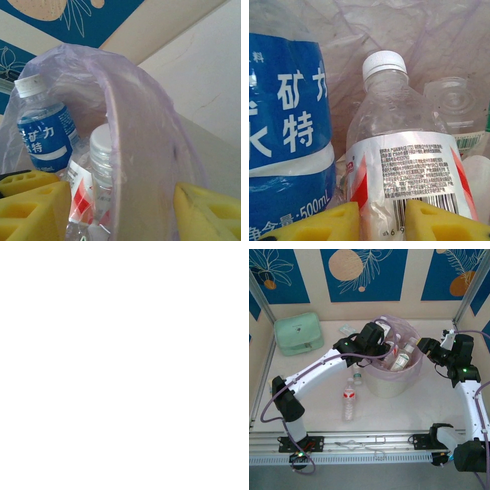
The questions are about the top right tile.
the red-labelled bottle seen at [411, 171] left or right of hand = right
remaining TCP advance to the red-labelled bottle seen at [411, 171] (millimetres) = 11
